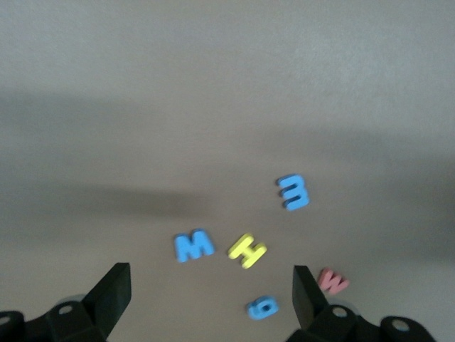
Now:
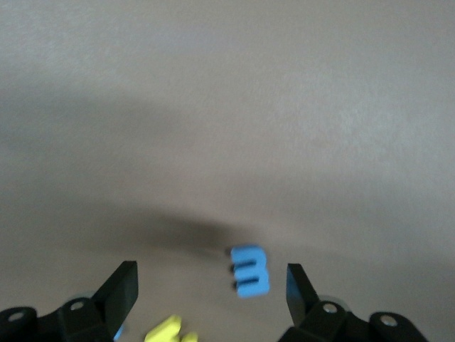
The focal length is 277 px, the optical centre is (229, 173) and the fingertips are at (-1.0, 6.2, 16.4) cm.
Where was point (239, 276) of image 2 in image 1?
[287, 196]
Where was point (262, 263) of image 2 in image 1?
[302, 185]
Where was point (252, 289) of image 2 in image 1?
[296, 204]
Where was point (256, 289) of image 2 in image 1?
[299, 204]
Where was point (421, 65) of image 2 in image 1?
[393, 23]
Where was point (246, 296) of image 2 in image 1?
[293, 209]
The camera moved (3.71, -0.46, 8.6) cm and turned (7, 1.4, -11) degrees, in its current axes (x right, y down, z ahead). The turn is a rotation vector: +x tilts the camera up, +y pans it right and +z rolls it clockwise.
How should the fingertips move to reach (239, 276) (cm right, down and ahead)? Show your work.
Same point in image 1: (287, 196)
Lens distortion: small
With the camera's turn undone = (287, 196) rotated by (-7, -1.4, 11) degrees = (272, 240)
Disparity in y = 240 - 276 = -36 px
Pixels from centre = 240 - 173 = 67 px
Depth = (focal length * move down - pixels from centre * move ahead) / disparity = (277 * (-0.46) - 67 * 8.6) / (-36) = (-127.42 - 576.2) / (-36) = -703.62 / (-36) = 19.5 cm
Right of the camera = (x - centre x) * depth / focal length = (239 - 229) * 19.5 / 277 = 0.7 cm
Down from the camera = (y - centre y) * depth / focal length = (276 - 173) * 19.5 / 277 = 7.3 cm
From the fingertips = (right, down, depth) - fingertips = (0.7, 7.3, 19.5) - (-1.0, 6.2, 16.4) = (1.7, 1.1, 3.1) cm
Would closing now pinch that exact spot? no
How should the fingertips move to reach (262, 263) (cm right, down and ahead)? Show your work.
Same point in image 1: (302, 185)
Lens distortion: small
With the camera's turn undone = (302, 185) rotated by (-7, -1.4, 11) degrees = (289, 232)
Disparity in y = 232 - 263 = -31 px
Pixels from centre = 232 - 173 = 59 px
Depth = (focal length * move down - pixels from centre * move ahead) / disparity = (277 * (-0.46) - 59 * 8.6) / (-31) = (-127.42 - 507.4) / (-31) = -634.82 / (-31) = 20.5 cm
Right of the camera = (x - centre x) * depth / focal length = (262 - 229) * 20.5 / 277 = 2.4 cm
Down from the camera = (y - centre y) * depth / focal length = (263 - 173) * 20.5 / 277 = 6.7 cm
From the fingertips = (right, down, depth) - fingertips = (2.4, 6.7, 20.5) - (-1.0, 6.2, 16.4) = (3.4, 0.5, 4.1) cm
Would closing now pinch that exact spot? no
